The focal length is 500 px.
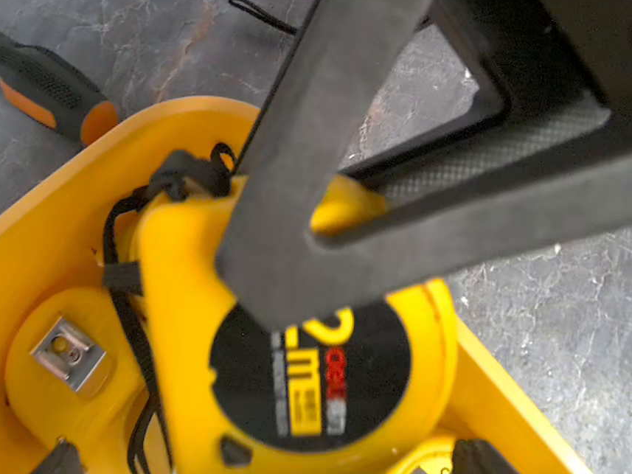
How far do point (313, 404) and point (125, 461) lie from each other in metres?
0.156

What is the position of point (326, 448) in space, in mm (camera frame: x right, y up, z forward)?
(1, -35, 92)

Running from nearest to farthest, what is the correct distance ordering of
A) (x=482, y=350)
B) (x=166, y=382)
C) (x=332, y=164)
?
1. (x=332, y=164)
2. (x=166, y=382)
3. (x=482, y=350)

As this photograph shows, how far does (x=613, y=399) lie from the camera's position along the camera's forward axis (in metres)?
0.241

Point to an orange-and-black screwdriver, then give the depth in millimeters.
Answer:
(21, 71), 211 millimeters

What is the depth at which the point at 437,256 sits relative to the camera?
7.1 cm

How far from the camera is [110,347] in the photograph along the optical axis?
0.645 ft

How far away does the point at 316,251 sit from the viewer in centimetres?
7.0

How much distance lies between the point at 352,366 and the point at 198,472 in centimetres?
3.4

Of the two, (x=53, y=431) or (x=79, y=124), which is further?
(x=79, y=124)

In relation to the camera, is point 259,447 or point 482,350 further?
point 482,350

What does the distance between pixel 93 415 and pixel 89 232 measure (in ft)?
0.221

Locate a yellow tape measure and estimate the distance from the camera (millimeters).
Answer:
(299, 378), 87 millimeters

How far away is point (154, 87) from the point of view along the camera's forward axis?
0.247m

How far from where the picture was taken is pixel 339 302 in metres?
0.073

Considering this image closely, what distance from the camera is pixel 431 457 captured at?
199 millimetres

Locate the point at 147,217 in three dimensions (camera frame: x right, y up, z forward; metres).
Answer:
(-0.028, 0.003, 0.079)

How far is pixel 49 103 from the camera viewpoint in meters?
0.211
